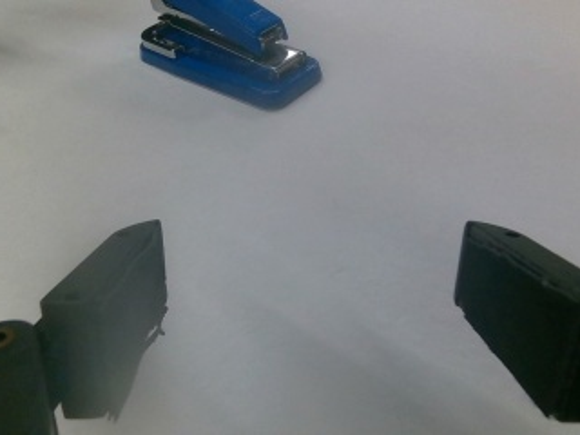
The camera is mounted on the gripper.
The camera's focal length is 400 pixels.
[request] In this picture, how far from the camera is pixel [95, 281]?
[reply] ~0.067 m
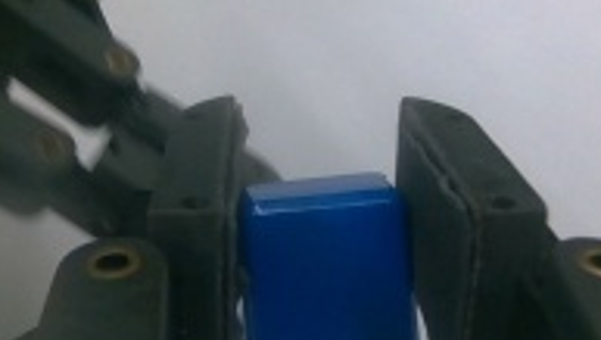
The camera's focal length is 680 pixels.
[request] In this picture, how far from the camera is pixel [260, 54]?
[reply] ~0.261 m
